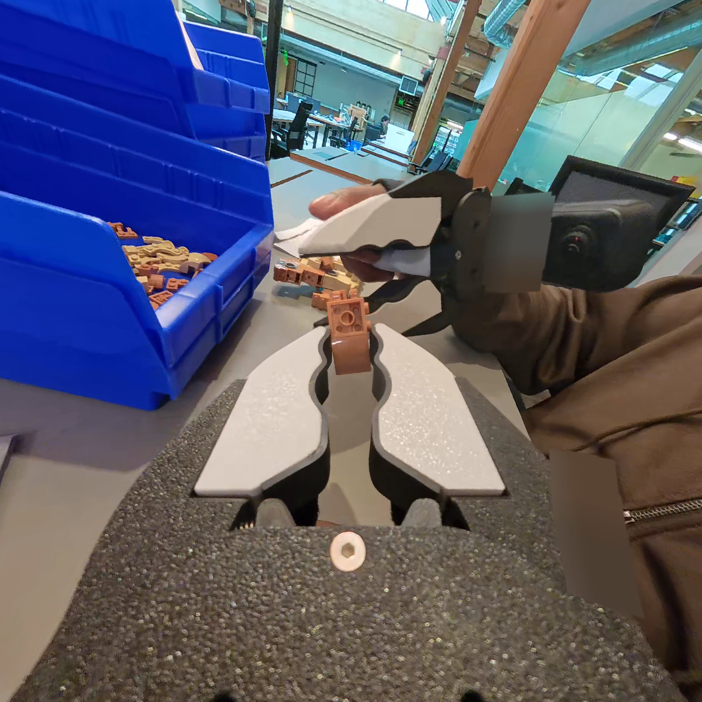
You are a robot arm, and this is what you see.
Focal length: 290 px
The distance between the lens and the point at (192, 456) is 7.0 cm.
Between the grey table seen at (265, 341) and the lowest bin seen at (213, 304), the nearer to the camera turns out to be the lowest bin.
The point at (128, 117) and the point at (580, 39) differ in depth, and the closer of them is the point at (128, 117).
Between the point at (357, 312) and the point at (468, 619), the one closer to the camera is the point at (468, 619).
